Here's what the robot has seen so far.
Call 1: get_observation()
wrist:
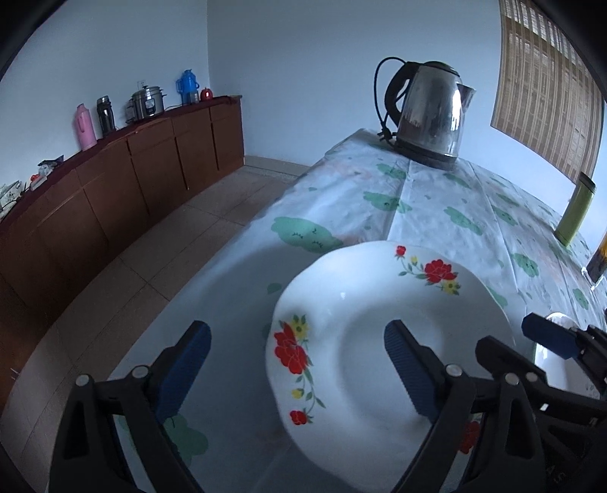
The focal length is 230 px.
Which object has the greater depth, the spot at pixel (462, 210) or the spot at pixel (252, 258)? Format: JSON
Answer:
{"value": "spot at pixel (462, 210)"}
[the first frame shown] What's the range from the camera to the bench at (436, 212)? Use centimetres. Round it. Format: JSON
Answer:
{"value_cm": 27}
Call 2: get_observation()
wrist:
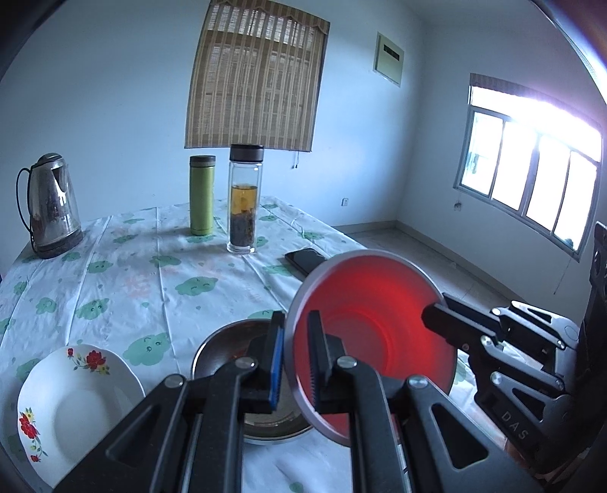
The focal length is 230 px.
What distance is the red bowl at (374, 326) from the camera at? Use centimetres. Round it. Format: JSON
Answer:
{"value_cm": 16}
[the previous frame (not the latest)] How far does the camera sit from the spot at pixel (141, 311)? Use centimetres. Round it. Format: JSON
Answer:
{"value_cm": 102}
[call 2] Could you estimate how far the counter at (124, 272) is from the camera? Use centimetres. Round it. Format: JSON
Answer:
{"value_cm": 34}
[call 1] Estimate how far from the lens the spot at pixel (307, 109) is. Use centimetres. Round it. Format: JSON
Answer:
{"value_cm": 162}
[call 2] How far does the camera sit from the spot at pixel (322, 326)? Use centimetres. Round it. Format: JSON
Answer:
{"value_cm": 10}
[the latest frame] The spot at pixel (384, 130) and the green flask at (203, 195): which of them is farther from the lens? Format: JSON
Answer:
{"value": "spot at pixel (384, 130)"}
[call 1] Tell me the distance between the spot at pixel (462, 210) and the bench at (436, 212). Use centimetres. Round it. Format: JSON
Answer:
{"value_cm": 7}
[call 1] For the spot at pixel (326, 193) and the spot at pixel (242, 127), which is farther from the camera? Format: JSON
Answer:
{"value": "spot at pixel (242, 127)"}
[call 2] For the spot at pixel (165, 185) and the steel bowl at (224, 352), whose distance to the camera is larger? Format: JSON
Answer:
{"value": "spot at pixel (165, 185)"}
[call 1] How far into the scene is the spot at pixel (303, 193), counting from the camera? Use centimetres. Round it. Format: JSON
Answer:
{"value_cm": 28}
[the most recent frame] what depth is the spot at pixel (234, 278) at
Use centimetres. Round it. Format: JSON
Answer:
{"value_cm": 39}
